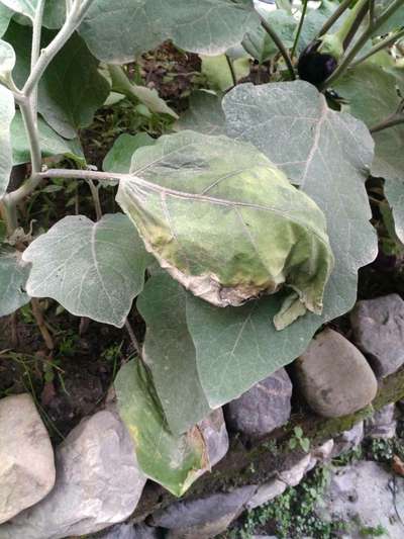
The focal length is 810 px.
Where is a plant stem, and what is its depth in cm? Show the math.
Location: (279, 46)
Edge pixels: (259, 13), (295, 78)
Span in pixels = √((295 - 259)² + (78 - 13)²) = 74 px
Physical span ≈ 9.3 cm
Depth = focal length × physical span / span in pixels = 810 × 9.3 / 74 = 101.8 cm
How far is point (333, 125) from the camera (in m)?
0.90
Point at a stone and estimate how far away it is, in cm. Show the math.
Location: (203, 515)
Edge pixels: (154, 525), (254, 492)
Span in pixels = √((254 - 154)² + (525 - 492)²) = 105 px
Physical span ≈ 15.4 cm
Depth = focal length × physical span / span in pixels = 810 × 15.4 / 105 = 118.8 cm
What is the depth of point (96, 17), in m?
0.89
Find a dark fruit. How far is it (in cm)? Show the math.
Location: (315, 65)
Edge pixels: (312, 42), (318, 85)
Span in pixels = √((318 - 312)² + (85 - 42)²) = 43 px
Physical span ≈ 5.3 cm
Depth = focal length × physical span / span in pixels = 810 × 5.3 / 43 = 99.8 cm
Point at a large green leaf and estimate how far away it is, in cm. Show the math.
Location: (314, 168)
Edge pixels: (274, 85), (355, 299)
Span in pixels = √((355 - 274)² + (299 - 85)²) = 229 px
Physical span ≈ 24.4 cm
Depth = focal length × physical span / span in pixels = 810 × 24.4 / 229 = 86.3 cm
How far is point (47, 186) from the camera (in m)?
1.05
